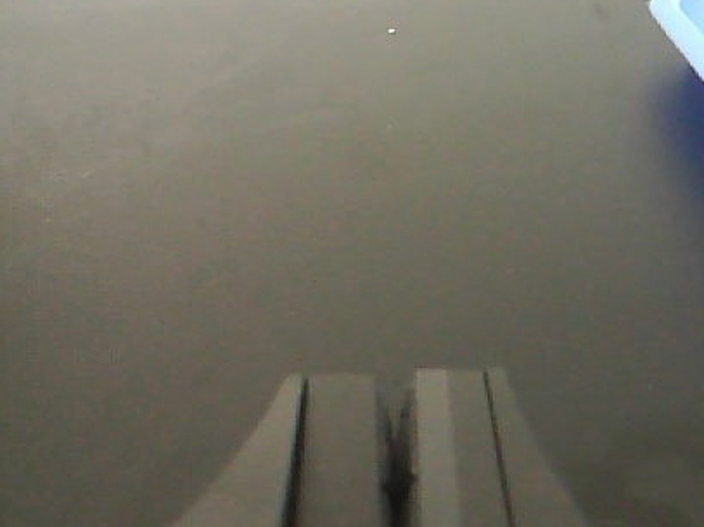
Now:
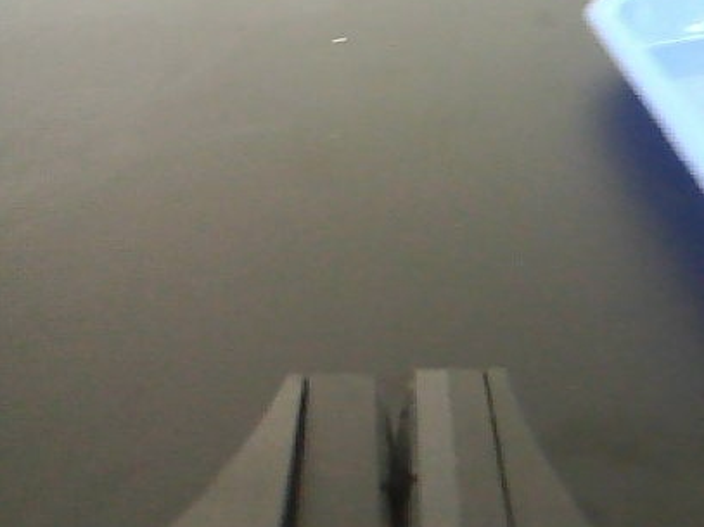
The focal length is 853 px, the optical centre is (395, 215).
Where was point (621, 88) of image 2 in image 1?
[687, 84]
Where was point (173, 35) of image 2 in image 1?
[224, 24]
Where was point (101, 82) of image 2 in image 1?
[153, 69]
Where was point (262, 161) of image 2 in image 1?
[317, 151]
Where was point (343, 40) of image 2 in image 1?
[393, 32]
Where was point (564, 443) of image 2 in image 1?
[639, 443]
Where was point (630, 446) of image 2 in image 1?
out of view
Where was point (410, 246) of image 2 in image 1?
[472, 239]
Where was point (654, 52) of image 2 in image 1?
out of view
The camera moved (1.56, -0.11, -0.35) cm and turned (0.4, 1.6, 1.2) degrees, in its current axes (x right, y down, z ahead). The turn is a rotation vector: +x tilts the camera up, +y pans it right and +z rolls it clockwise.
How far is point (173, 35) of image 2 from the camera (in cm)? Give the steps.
Same point in image 1: (224, 24)
Lens distortion: small
Without the rotation = (224, 24) rotated by (-0.4, -1.6, -1.2) degrees = (195, 33)
Parallax in x = 195 - 173 = 22 px
Pixels from centre = 195 - 395 = -200 px
Depth = (focal length * move right - pixels from centre * move ahead) / parallax = (853 * 1.56 - (-200) * (-0.35)) / 22 = (1330.68 - 70) / 22 = 1260.68 / 22 = 57.3 cm
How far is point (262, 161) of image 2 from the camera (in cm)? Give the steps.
Same point in image 1: (317, 151)
Lens distortion: small
Without the rotation = (317, 151) rotated by (-0.4, -1.6, -1.2) degrees = (292, 159)
Parallax in x = 292 - 262 = 30 px
Pixels from centre = 292 - 395 = -103 px
Depth = (focal length * move right - pixels from centre * move ahead) / parallax = (853 * 1.56 - (-103) * (-0.35)) / 30 = (1330.68 - 36.05) / 30 = 1294.63 / 30 = 43.2 cm
